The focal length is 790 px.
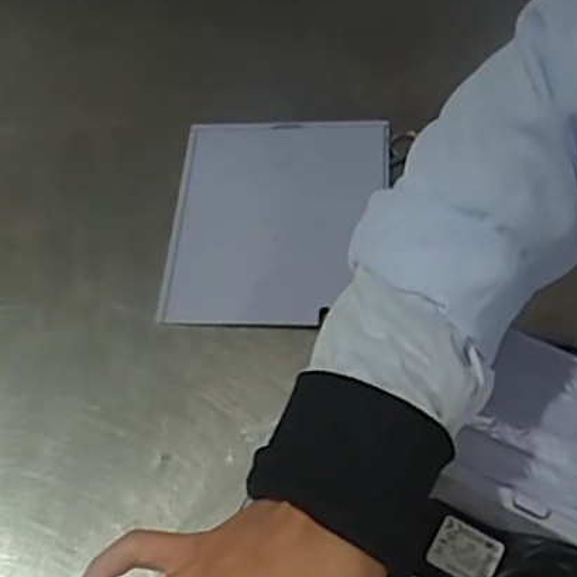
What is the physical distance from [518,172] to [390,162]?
0.318 metres

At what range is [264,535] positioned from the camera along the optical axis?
30.2cm

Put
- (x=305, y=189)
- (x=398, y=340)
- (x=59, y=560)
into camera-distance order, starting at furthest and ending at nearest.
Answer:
(x=305, y=189)
(x=59, y=560)
(x=398, y=340)

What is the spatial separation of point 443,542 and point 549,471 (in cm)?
6.2

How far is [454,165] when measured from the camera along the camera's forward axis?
1.149 ft

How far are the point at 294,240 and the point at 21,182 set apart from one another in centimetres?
24.6

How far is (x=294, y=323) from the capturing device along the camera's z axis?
1.877 ft

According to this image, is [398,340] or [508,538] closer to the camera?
[398,340]

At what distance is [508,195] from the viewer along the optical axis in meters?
0.338

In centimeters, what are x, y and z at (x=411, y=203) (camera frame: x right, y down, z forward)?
(5.4, -3.7, 35.0)

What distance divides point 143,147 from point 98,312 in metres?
0.202

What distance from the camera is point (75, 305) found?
0.592 metres

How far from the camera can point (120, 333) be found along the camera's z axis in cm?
57.6

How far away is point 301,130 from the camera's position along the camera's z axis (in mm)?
668

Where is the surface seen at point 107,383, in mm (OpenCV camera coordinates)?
(-128, 67, 553)

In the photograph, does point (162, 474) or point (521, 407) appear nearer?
point (521, 407)

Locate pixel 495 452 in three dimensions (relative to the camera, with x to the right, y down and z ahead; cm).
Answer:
(10.3, 8.1, 39.3)

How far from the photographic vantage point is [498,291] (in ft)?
1.116

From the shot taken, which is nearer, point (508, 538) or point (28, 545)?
point (508, 538)

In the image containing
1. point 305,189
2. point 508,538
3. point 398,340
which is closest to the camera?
point 398,340

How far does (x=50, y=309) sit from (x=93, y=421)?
103 mm

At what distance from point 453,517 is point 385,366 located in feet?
0.382

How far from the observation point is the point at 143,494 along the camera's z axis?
50.7 cm
